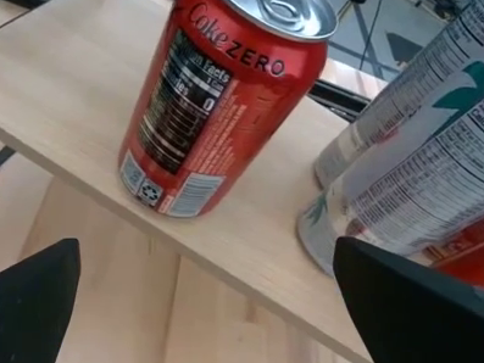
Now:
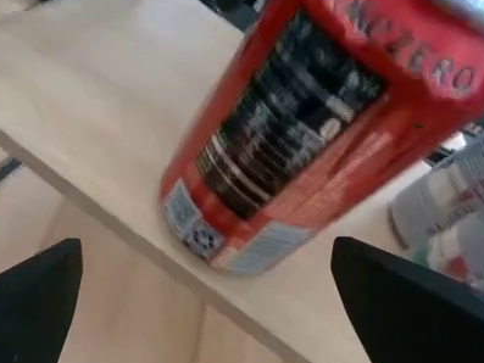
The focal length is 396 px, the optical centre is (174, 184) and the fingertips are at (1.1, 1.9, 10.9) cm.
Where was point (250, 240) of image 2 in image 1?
[180, 188]
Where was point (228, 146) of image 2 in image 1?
[154, 123]
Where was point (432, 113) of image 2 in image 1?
[266, 89]
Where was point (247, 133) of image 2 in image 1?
[163, 112]
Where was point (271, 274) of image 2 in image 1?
[210, 218]
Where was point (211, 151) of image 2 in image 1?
[145, 128]
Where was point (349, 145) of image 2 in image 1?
[223, 114]
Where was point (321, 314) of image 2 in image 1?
[255, 247]
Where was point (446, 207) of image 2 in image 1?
[349, 159]
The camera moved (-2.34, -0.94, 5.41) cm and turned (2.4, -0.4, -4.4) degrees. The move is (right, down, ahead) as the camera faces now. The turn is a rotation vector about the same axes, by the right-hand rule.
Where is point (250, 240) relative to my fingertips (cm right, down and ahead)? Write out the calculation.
Match in image 1: (180, 188)
Lens distortion: small
With the camera's turn undone = (180, 188) rotated by (-2.4, 0.4, 4.4) degrees = (182, 205)
Parallax in x = 182 - 250 = -68 px
Pixels from centre = 182 - 174 = 8 px
Depth = (focal length * move right - pixels from centre * move ahead) / parallax = (396 * (-2.34) - 8 * 5.41) / (-68) = (-926.64 - 43.28) / (-68) = -969.92 / (-68) = 14.3 cm
Right of the camera = (x - centre x) * depth / focal length = (250 - 174) * 14.3 / 396 = 2.7 cm
Down from the camera = (y - centre y) * depth / focal length = (240 - 184) * 14.3 / 396 = 2.0 cm
Offset = (right, down, depth) - fingertips = (2.7, 2.0, 14.3) - (1.1, 1.9, 10.9) = (1.6, 0.1, 3.4) cm
If I closed now, would that point be between the fingertips? no
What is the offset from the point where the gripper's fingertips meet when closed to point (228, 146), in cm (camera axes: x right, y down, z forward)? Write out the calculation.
Match in image 1: (154, 123)
Lens distortion: small
With the camera's turn undone = (154, 123) rotated by (-2.4, 0.4, 4.4) degrees = (161, 139)
Parallax in x = 161 - 228 = -67 px
Pixels from centre = 161 - 174 = -13 px
Depth = (focal length * move right - pixels from centre * move ahead) / parallax = (396 * (-2.34) - (-13) * 5.41) / (-67) = (-926.64 - (-70.33)) / (-67) = -856.31 / (-67) = 12.8 cm
Right of the camera = (x - centre x) * depth / focal length = (228 - 174) * 12.8 / 396 = 1.7 cm
Down from the camera = (y - centre y) * depth / focal length = (146 - 184) * 12.8 / 396 = -1.2 cm
Offset = (right, down, depth) - fingertips = (1.7, -1.2, 12.8) - (1.1, 1.9, 10.9) = (0.6, -3.1, 1.9) cm
If I closed now, would that point be between the fingertips? no
